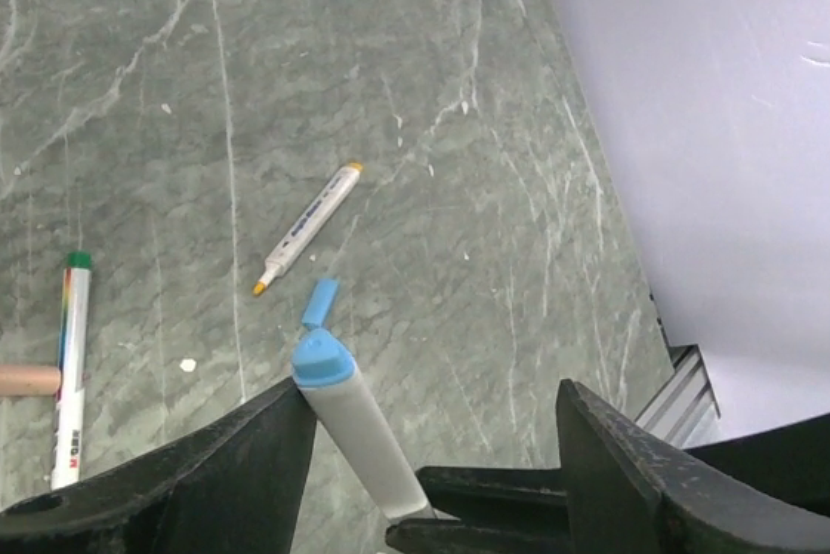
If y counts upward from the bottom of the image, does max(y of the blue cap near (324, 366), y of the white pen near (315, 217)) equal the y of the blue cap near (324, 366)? No.
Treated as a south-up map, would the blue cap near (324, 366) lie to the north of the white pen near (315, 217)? Yes.
